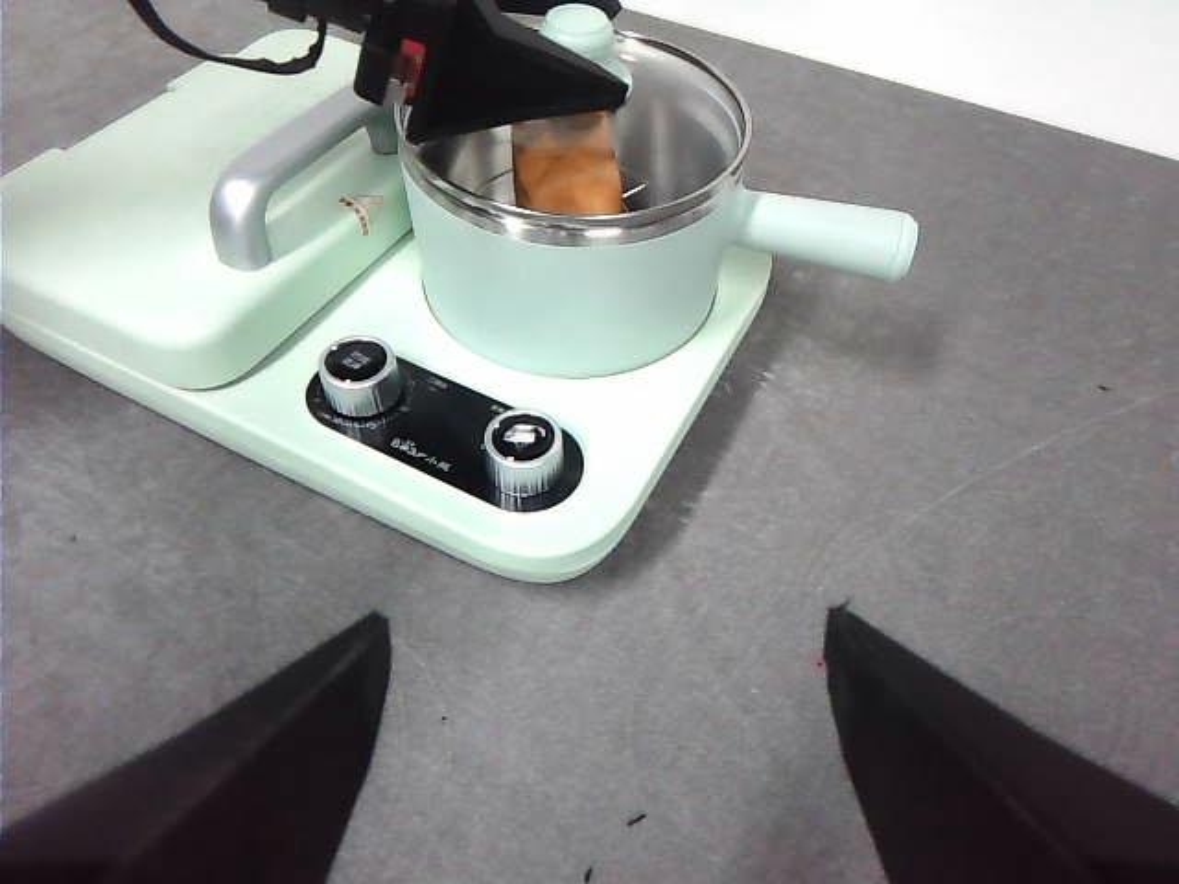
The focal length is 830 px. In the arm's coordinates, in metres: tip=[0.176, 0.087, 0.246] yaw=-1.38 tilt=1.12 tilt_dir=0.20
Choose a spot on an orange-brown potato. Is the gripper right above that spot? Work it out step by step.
Orange-brown potato: at (568, 168)
Spot straight below the gripper: below the picture
Error right in the picture ≈ -0.018 m
Error up in the picture ≈ 0.274 m
Picture right, in the arm's axes = (cos(yaw), sin(yaw)) = (cos(-1.38), sin(-1.38)) = (0.190, -0.982)
Picture up, in the arm's axes = (-sin(yaw), cos(yaw)) = (0.982, 0.190)
Move = error right × picture right + error up × picture up = -0.018 × (0.190, -0.982) + 0.274 × (0.982, 0.190) = (0.266, 0.070) m
Target = tip + move = (0.176, 0.087) + (0.266, 0.070) = (0.442, 0.157) m
Distance to move = √(0.266² + 0.070²) = 0.275 m
Lined up (within 0.02 m)? 0.275 ≥ 0.02, so no
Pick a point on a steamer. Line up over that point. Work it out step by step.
Steamer: at (571, 277)
Spot straight below the gripper: below the picture
Error right in the picture ≈ -0.015 m
Error up in the picture ≈ 0.223 m
Picture right, in the arm's axes = (cos(yaw), sin(yaw)) = (cos(-1.38), sin(-1.38)) = (0.190, -0.982)
Picture up, in the arm's axes = (-sin(yaw), cos(yaw)) = (0.982, 0.190)
Move = error right × picture right + error up × picture up = -0.015 × (0.190, -0.982) + 0.223 × (0.982, 0.190) = (0.216, 0.057) m
Target = tip + move = (0.176, 0.087) + (0.216, 0.057) = (0.392, 0.144) m
Distance to move = √(0.216² + 0.057²) = 0.223 m
Lined up before moving (within 0.02 m)? 0.223 ≥ 0.02, so no
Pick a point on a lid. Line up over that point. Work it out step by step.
Lid: at (688, 109)
Spot straight below the gripper: below the picture
Error right in the picture ≈ 0.039 m
Error up in the picture ≈ 0.332 m
Picture right, in the arm's axes = (cos(yaw), sin(yaw)) = (cos(-1.38), sin(-1.38)) = (0.190, -0.982)
Picture up, in the arm's axes = (-sin(yaw), cos(yaw)) = (0.982, 0.190)
Move = error right × picture right + error up × picture up = 0.039 × (0.190, -0.982) + 0.332 × (0.982, 0.190) = (0.333, 0.025) m
Target = tip + move = (0.176, 0.087) + (0.333, 0.025) = (0.509, 0.112) m
Distance to move = √(0.333² + 0.025²) = 0.334 m
Lined up before moving (within 0.02 m)? 0.334 ≥ 0.02, so no
